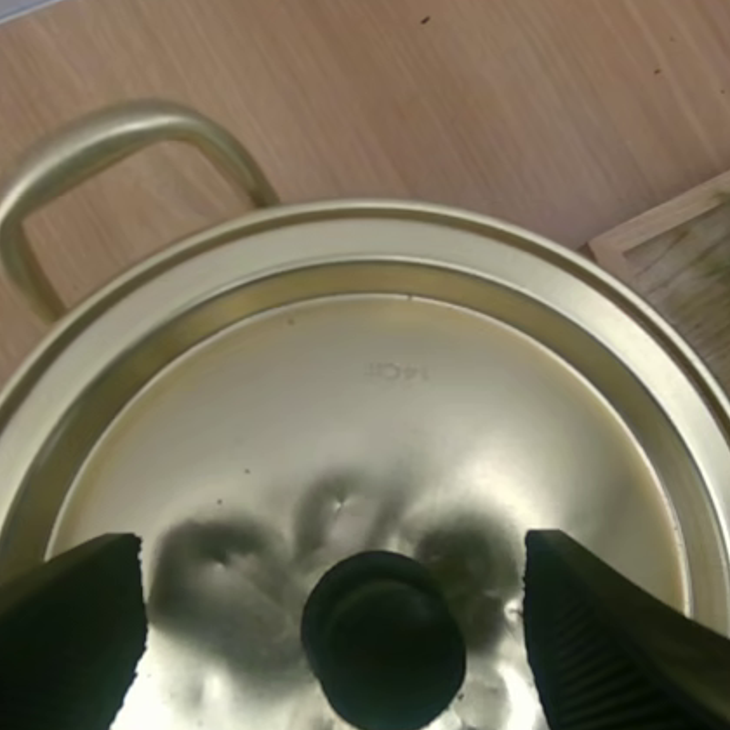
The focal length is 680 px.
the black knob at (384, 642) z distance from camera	11 cm
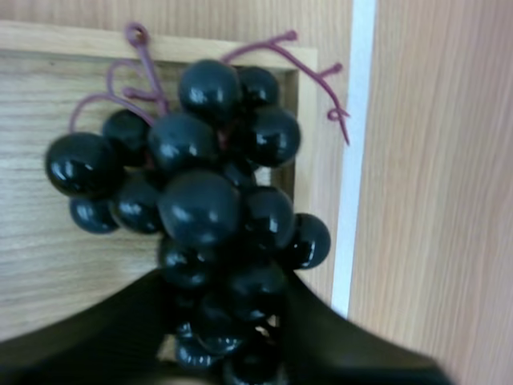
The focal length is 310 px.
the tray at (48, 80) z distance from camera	11 cm
